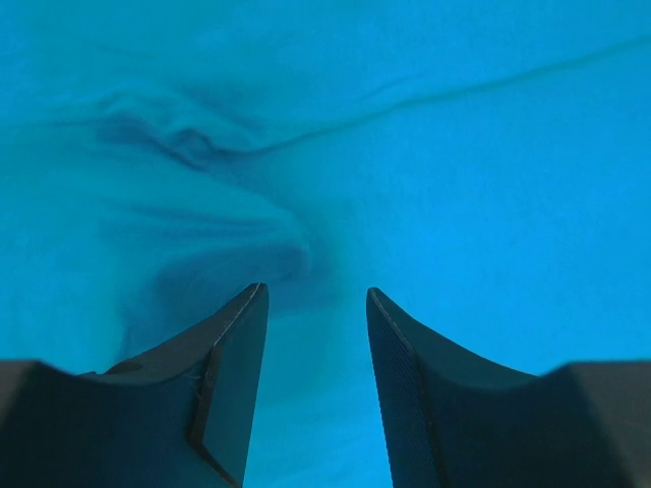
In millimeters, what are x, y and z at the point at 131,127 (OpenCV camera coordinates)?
(-64, -41, 137)

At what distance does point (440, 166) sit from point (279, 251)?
7.6 centimetres

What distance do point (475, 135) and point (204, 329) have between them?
5.12 inches

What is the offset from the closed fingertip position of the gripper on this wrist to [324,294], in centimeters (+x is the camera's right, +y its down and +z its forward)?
(0.5, 0.3, 3.0)

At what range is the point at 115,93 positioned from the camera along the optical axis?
134mm

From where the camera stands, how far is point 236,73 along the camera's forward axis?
0.460 ft

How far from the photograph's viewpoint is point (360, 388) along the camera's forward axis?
19.9 centimetres

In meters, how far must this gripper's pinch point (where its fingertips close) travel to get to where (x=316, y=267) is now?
0.03

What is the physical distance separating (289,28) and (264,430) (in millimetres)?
181

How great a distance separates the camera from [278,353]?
187 millimetres

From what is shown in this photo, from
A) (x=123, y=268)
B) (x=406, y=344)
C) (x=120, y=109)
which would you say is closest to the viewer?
(x=406, y=344)

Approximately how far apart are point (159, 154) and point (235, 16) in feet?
0.18

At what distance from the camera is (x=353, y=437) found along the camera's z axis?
0.21 meters

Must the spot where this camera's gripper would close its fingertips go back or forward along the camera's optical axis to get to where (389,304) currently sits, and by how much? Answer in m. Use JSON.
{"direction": "back", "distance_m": 0.029}

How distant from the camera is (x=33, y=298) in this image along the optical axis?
0.532 feet

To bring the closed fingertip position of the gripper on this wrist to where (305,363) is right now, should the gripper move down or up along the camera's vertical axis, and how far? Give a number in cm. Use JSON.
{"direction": "down", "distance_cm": 3.7}

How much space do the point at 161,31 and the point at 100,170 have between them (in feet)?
0.17

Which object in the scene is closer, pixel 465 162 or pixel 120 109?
pixel 120 109

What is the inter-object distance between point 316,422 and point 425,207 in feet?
0.40

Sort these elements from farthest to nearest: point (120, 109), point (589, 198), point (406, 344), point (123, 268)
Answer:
point (589, 198)
point (123, 268)
point (120, 109)
point (406, 344)

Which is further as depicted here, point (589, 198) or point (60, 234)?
point (589, 198)

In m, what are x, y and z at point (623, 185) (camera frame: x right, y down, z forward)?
(0.138, -0.028, 0.178)

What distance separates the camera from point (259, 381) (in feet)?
0.63

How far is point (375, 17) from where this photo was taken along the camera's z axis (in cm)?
13.9

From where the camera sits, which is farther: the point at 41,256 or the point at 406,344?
the point at 41,256

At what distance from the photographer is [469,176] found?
0.17m

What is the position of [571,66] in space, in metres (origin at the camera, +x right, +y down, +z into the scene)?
(0.101, -0.072, 0.157)
